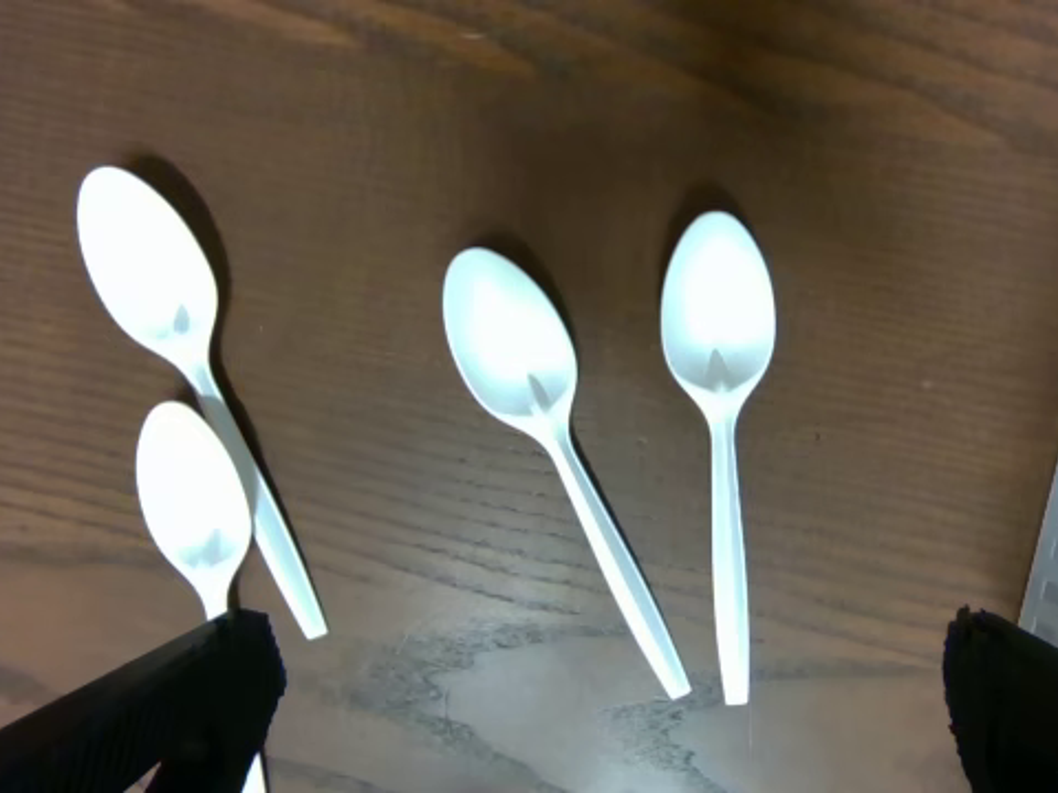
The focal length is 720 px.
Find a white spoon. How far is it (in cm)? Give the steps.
Pixel: (188, 481)
Opposite edges: (149, 524), (243, 492)
Apparent size = √((243 − 149)² + (524 − 492)²) = 99 px
True size ≈ 3.4 cm
Distance = focal length × true size / apparent size = 720 × 3.4 / 99 = 24.7 cm
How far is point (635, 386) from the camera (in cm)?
24.5
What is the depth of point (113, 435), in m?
0.244
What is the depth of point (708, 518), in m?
0.247
